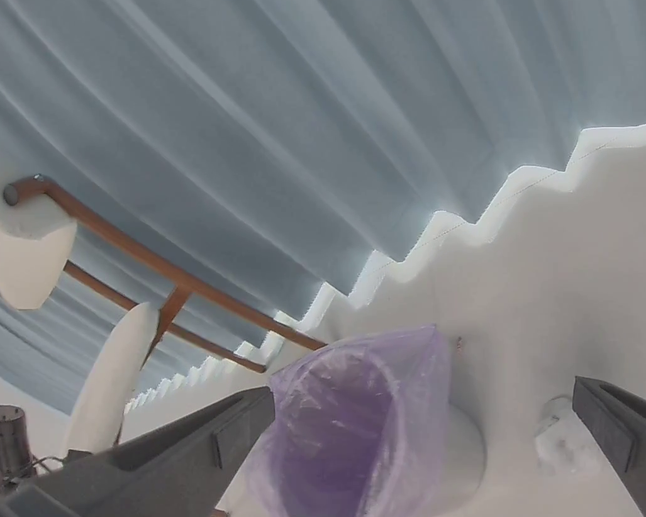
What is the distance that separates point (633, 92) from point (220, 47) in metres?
0.759

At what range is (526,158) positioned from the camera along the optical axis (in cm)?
57.8

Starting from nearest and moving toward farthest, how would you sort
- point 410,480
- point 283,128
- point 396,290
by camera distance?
1. point 410,480
2. point 283,128
3. point 396,290

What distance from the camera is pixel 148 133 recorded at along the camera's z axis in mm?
597

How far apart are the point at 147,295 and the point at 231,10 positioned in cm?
73.3

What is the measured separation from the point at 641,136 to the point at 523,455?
2.152 feet

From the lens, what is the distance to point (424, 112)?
1.670 ft

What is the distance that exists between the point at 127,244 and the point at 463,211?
63.9 cm

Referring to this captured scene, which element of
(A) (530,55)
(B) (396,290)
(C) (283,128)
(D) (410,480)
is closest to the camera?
(D) (410,480)

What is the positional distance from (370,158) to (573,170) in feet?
1.433

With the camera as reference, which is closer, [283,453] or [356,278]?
[283,453]

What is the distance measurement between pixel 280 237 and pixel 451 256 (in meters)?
0.383

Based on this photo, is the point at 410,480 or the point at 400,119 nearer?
the point at 410,480

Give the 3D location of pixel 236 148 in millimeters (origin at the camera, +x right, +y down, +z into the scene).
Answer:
(-183, -218, 660)

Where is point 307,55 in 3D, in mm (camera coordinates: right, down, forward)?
(-46, -356, 530)

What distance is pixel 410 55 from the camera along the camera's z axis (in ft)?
1.500

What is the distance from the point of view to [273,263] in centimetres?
79.8

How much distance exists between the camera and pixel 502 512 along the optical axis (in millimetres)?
332

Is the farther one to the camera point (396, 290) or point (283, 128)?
point (396, 290)

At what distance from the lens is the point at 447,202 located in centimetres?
64.1

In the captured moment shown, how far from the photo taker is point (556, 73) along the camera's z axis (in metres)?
0.406

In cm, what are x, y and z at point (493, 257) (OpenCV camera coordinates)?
(32.7, 0.1, 57.2)

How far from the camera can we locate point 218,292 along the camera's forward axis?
24.65 inches
